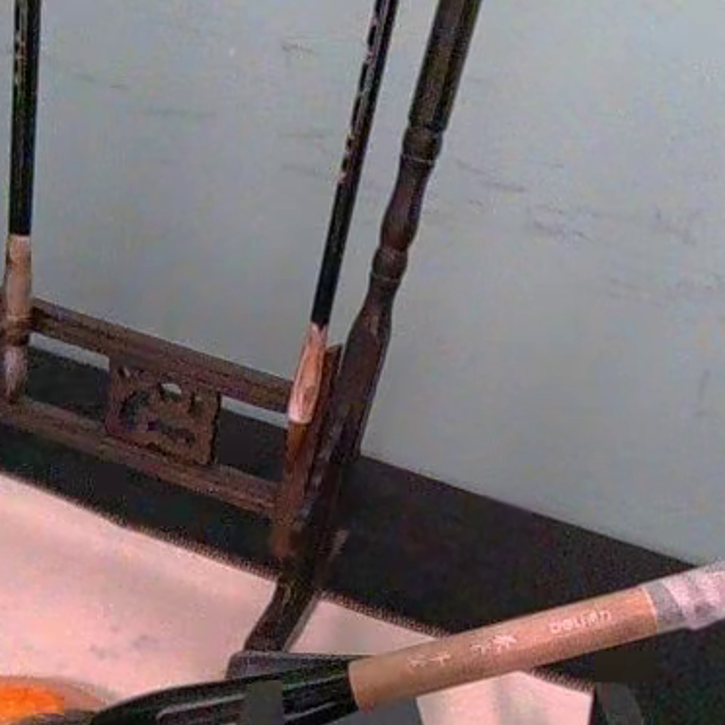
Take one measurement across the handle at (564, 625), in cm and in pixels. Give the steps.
Physical size ≈ 1.3 cm
Edges: (560, 607), (573, 656)
Apparent size = √((573 − 560)² + (656 − 607)²) = 51 px
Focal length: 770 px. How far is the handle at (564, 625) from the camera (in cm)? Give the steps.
Depth = focal length × physical size / apparent size = 770 × 1.3 / 51 = 19.6 cm
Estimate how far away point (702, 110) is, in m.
0.377
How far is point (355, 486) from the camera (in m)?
0.458
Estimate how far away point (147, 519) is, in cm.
37.1
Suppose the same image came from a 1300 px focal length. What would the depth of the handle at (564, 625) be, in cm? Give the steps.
Depth = focal length × physical size / apparent size = 1300 × 1.3 / 51 = 33.1 cm
